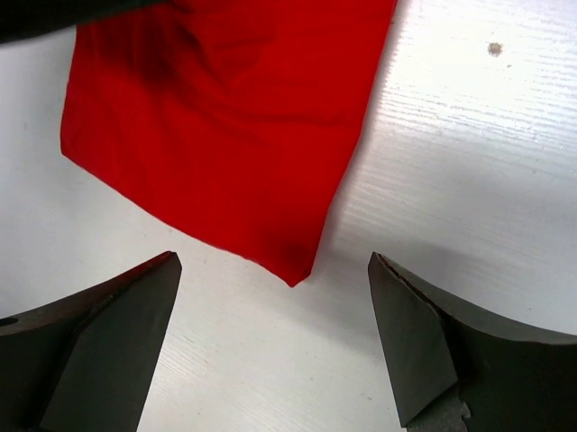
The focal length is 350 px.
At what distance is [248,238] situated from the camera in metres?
0.251

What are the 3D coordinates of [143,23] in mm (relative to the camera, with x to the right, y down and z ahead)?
(-103, -141, 248)

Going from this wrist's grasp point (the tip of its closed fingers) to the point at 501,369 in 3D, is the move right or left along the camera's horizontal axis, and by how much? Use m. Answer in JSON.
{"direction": "right", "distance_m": 0.042}

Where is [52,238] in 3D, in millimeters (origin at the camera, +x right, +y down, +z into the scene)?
(-251, 18, 372)

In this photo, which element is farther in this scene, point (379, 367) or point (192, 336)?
point (192, 336)

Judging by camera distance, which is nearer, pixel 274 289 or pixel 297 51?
pixel 297 51

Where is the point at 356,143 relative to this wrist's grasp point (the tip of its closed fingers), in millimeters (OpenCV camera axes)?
(47, -64, 65)

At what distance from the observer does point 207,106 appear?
0.244 metres

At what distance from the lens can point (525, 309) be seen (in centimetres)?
19.5

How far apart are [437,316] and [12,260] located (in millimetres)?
497

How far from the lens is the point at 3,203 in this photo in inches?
15.66

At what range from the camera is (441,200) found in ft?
0.661

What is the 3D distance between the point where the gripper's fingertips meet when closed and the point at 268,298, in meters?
0.127

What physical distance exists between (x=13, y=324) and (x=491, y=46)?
21.8 centimetres

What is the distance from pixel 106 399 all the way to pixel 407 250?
0.176m

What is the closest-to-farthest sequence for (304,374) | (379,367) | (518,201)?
1. (518,201)
2. (379,367)
3. (304,374)

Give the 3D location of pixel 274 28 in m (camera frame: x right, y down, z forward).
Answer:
(-0.009, -0.116, 0.211)

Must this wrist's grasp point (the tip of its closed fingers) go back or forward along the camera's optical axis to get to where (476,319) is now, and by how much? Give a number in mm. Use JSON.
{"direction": "back", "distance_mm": 70}

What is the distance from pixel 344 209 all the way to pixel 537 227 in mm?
105

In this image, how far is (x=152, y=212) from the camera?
0.288 m

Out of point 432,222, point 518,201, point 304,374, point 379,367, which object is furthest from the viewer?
point 304,374

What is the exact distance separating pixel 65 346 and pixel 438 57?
20.4 centimetres

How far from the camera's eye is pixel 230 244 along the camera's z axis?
0.849ft

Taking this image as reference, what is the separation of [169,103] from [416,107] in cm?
17.2

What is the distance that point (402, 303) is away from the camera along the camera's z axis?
107 millimetres

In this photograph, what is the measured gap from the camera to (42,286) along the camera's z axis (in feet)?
1.319
